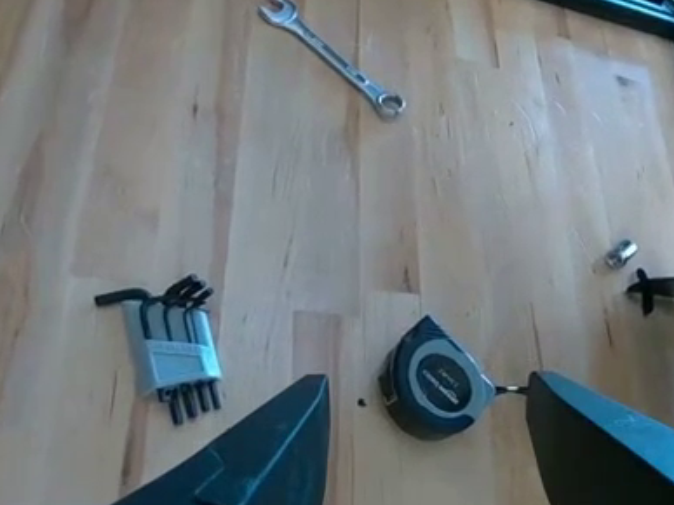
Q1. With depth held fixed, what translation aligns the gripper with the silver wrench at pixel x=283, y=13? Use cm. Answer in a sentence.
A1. Before approaching the silver wrench at pixel x=283, y=13, the arm must first move 8.8 centimetres to the left and 11.2 centimetres up.

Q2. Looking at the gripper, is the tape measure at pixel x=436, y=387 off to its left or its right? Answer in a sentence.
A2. For alignment with the tape measure at pixel x=436, y=387, the direction of travel is right.

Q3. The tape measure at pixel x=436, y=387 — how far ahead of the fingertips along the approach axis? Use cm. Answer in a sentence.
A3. Measured along the approach axis, the fingertips are short of the tape measure at pixel x=436, y=387 by 19.6 centimetres.

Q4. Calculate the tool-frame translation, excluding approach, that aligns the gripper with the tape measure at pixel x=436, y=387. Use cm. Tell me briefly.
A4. Go 2.2 centimetres to the right and 10.9 centimetres down.

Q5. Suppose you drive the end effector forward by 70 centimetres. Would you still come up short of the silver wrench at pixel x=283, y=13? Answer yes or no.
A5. No

